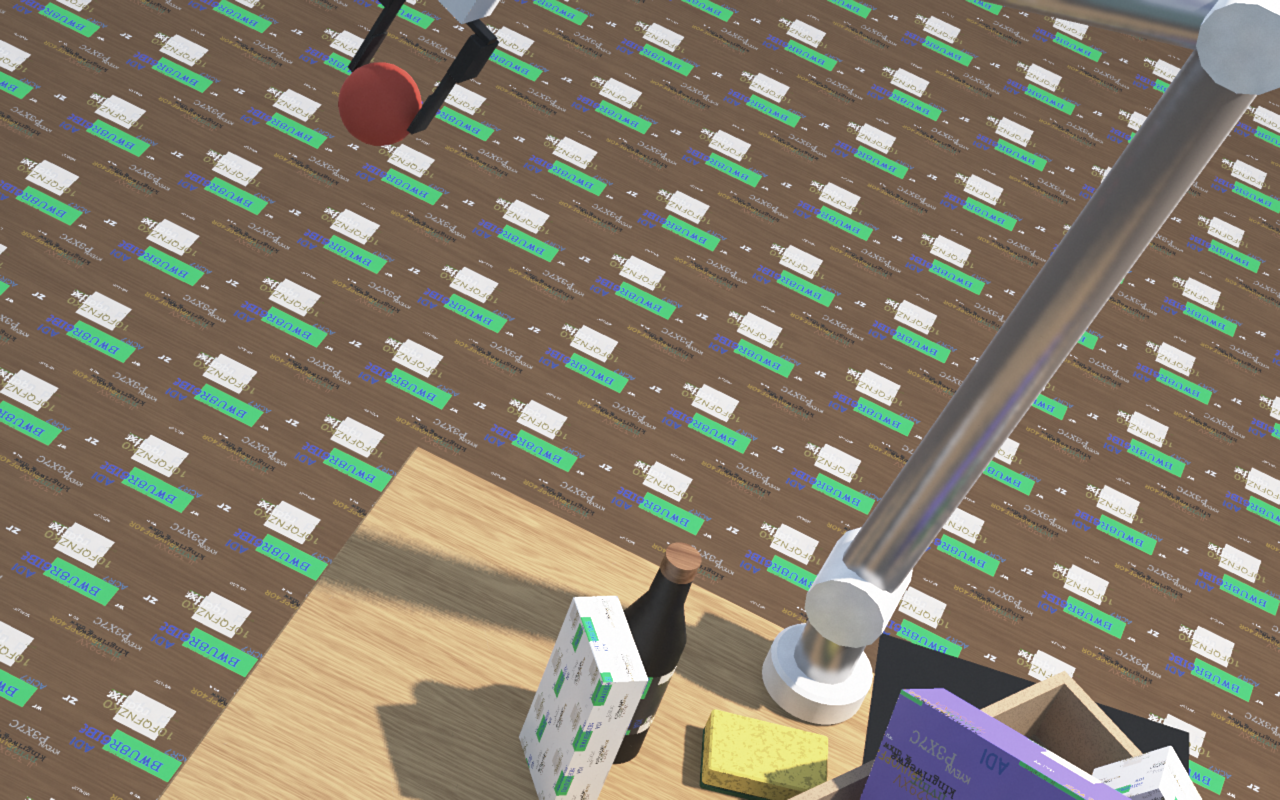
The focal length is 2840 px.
Q1. How far away from the viewer does the sponge at <760, 758> sit? Tell me briefly.
A1. Looks like 2.42 m.

Q2. Camera distance of the spot at pixel <536, 707>? Tell me briefly.
A2. The spot at pixel <536, 707> sits about 2.37 m away.

Q3. Give me the range from the camera to the spot at pixel <792, 695>. Tell me briefly.
A3. Estimated at 2.49 m.

Q4. In this picture, how far from the camera is the box at <583, 701>? Tell me briefly.
A4. Maybe 2.27 m.

Q5. Is the separation between the spot at pixel <1070, 256> and the camera under 1 m? Reply YES or NO.
A5. NO

Q6. Which one is closer to the lens, the spot at pixel <536, 763> or the spot at pixel <1205, 125>, in this image? Tell me briefly.
A6. Pretty sure it's the spot at pixel <1205, 125>.

